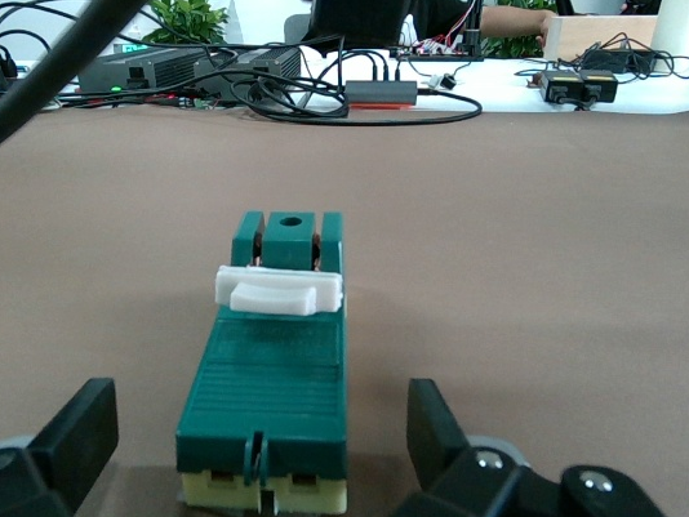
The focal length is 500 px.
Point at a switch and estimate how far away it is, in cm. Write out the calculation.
Position in the image: (272, 360)
Edge pixels: (199, 363), (346, 363)
Size in the image = 346 - 199 = 147 px
Real size ≈ 4.3 cm
Depth = focal length * real size / size in the image = 500 * 4.3 / 147 = 14.6 cm
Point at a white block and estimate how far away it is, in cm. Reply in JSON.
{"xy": [278, 288], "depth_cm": 15.0}
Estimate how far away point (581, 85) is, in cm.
67.5
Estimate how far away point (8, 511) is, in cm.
8.6
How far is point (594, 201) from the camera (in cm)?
33.6
